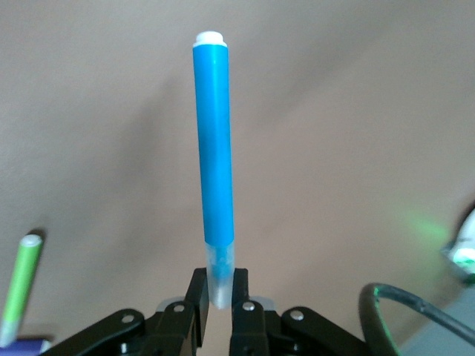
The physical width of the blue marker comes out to 0.014 m.
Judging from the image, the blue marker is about 0.135 m long.
